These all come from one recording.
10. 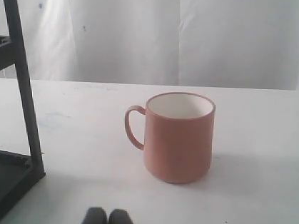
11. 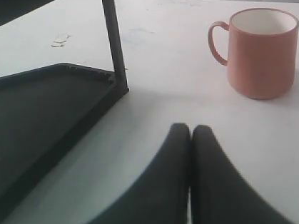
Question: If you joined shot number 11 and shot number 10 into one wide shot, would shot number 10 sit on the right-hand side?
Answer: Yes

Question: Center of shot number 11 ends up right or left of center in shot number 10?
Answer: Left

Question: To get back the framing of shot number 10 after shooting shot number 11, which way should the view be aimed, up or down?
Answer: Up

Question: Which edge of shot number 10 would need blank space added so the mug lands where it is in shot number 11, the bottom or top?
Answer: Bottom

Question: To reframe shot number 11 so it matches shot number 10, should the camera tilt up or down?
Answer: Up

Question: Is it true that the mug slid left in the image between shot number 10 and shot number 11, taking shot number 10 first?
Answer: No

